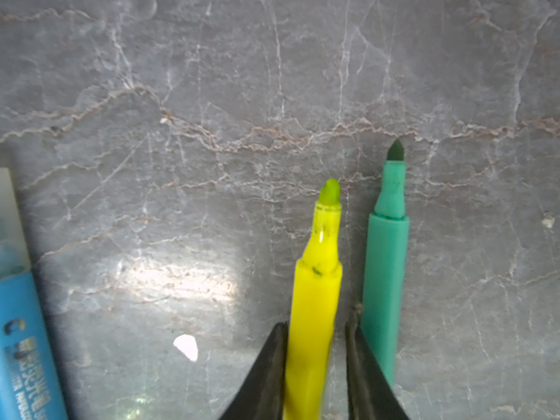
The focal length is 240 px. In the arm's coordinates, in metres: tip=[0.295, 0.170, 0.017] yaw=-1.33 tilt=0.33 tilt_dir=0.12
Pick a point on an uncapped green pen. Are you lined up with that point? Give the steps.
Uncapped green pen: at (384, 255)
Going straight down, the gripper lands at: (312, 337)
Offset right in the picture: about 0.027 m
Offset up in the picture: about 0.033 m
Picture right, in the arm's axes = (cos(yaw), sin(yaw)) = (cos(-1.33), sin(-1.33)) = (0.238, -0.971)
Picture up, in the arm's axes = (-sin(yaw), cos(yaw)) = (0.971, 0.238)
Move = offset right * picture right + offset up * picture up = 0.027 * (0.238, -0.971) + 0.033 * (0.971, 0.238) = (0.038, -0.018) m
Target = tip + move = (0.295, 0.170) + (0.038, -0.018) = (0.333, 0.152) m
Distance to move = sqrt(0.038^2 + (-0.018)^2) = 0.042 m
Lined up (within 0.02 m)? 0.042 >= 0.02, so no
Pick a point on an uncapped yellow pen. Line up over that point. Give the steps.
Uncapped yellow pen: at (319, 283)
Going straight down, the gripper lands at: (312, 337)
Offset right in the picture: about 0.002 m
Offset up in the picture: about 0.028 m
Picture right, in the arm's axes = (cos(yaw), sin(yaw)) = (cos(-1.33), sin(-1.33)) = (0.238, -0.971)
Picture up, in the arm's axes = (-sin(yaw), cos(yaw)) = (0.971, 0.238)
Move = offset right * picture right + offset up * picture up = 0.002 * (0.238, -0.971) + 0.028 * (0.971, 0.238) = (0.028, 0.005) m
Target = tip + move = (0.295, 0.170) + (0.028, 0.005) = (0.323, 0.175) m
Distance to move = sqrt(0.028^2 + 0.005^2) = 0.028 m
Lined up to begin with (within 0.02 m)? 0.028 >= 0.02, so no
